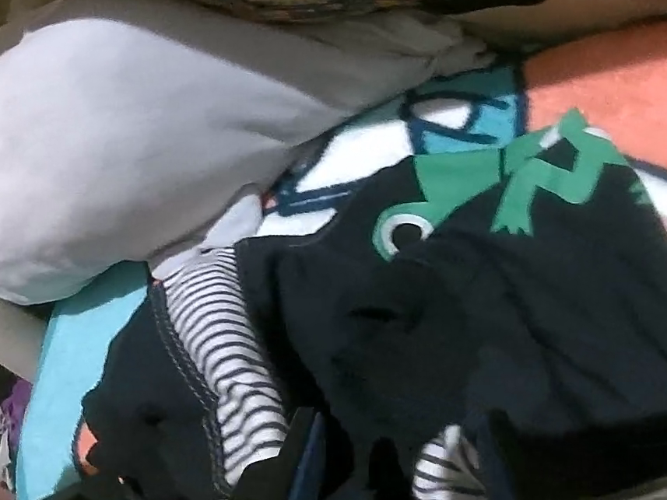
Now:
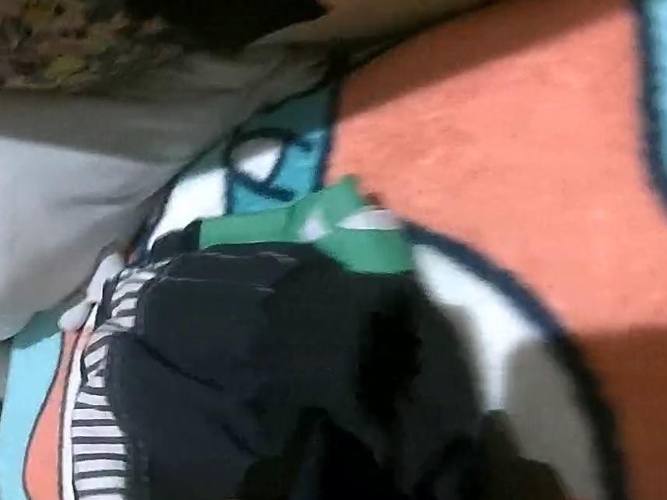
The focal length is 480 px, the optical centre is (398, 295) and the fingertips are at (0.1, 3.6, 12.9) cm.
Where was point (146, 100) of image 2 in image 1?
[333, 46]
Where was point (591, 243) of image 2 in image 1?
out of view
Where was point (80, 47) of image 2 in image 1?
out of view
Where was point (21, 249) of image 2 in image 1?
[159, 168]
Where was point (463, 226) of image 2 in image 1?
[661, 157]
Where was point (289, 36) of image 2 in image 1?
[486, 19]
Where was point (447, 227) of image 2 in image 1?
[650, 157]
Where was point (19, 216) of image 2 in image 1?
[175, 128]
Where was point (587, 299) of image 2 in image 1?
out of view
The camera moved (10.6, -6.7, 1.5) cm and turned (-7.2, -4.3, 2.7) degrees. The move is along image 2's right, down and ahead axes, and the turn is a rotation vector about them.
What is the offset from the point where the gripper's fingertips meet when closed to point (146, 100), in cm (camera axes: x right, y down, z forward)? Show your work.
Match in image 1: (333, 46)
Lens distortion: too large to triangulate
Depth by eye ≈ 20.6 cm
Right of the camera ≈ -12.9 cm
Down from the camera ≈ -10.0 cm
From the fingertips = (right, down, depth) - fingertips = (-12.9, -10.0, 20.6) - (0.1, 3.6, 12.9) = (-13.0, -13.6, 7.7) cm
Between the fingers? no
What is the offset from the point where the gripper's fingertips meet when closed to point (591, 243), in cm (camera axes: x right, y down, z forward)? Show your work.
Match in image 1: out of view, so can't triangulate
Depth by eye ≈ 13.1 cm
Right of the camera ≈ 5.6 cm
Down from the camera ≈ -1.5 cm
From the fingertips = (right, down, depth) - fingertips = (5.6, -1.5, 13.1) - (0.1, 3.6, 12.9) = (5.5, -5.1, 0.2) cm
Between the fingers? no
